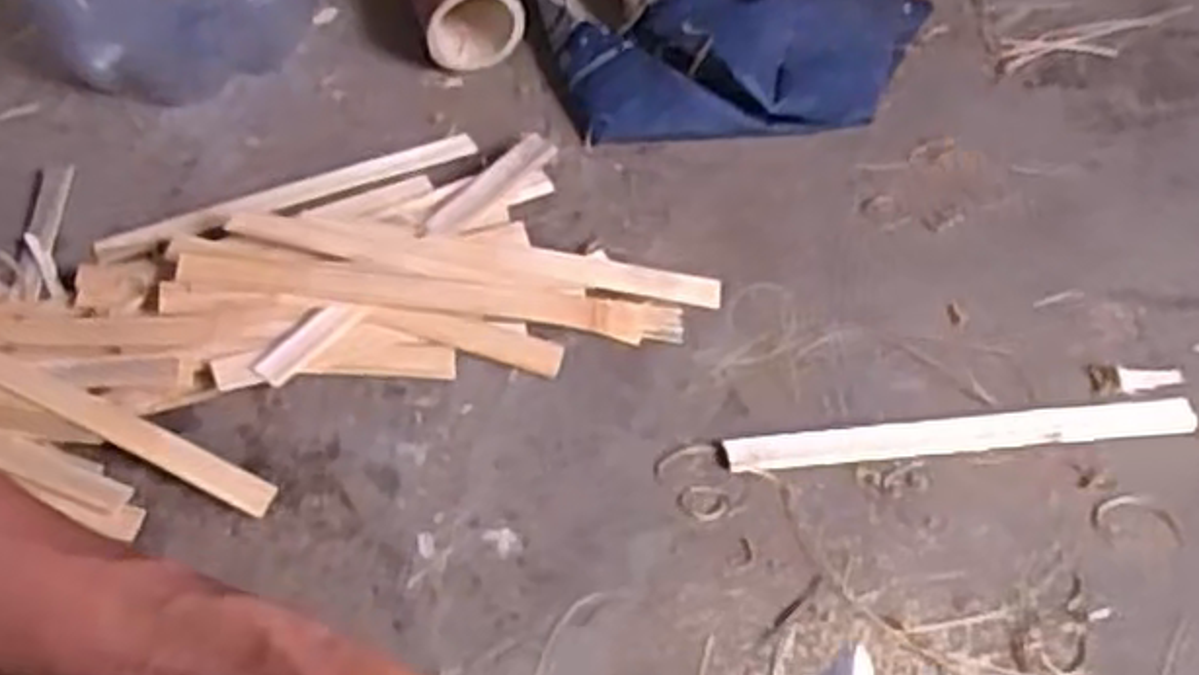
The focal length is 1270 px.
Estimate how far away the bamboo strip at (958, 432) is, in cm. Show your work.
Opposite edges: (725, 461), (1196, 414)
Actual span ~ 30.6 cm
Span in pixels = sqrt((1196 - 725)**2 + (461 - 414)**2) = 473 px
Distance from the camera = focal length * actual span / span in pixels = 1270 * 30.6 / 473 = 82.2 cm
